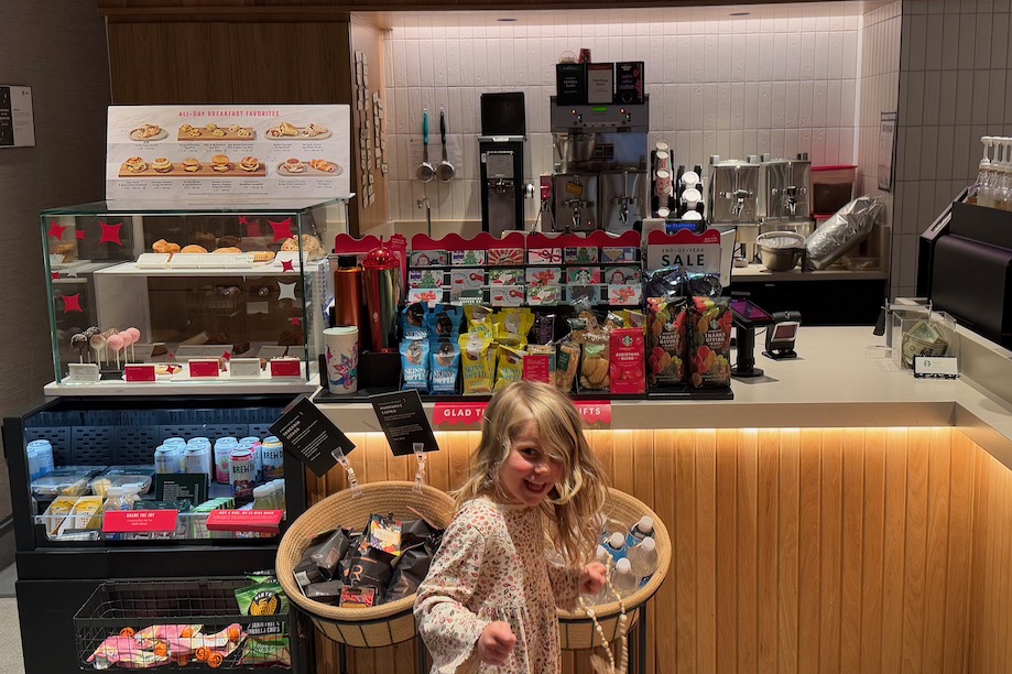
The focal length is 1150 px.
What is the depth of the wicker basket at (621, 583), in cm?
268.8
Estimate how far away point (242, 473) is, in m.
3.186
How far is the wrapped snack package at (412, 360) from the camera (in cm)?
316.6
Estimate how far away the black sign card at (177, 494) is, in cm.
314.3
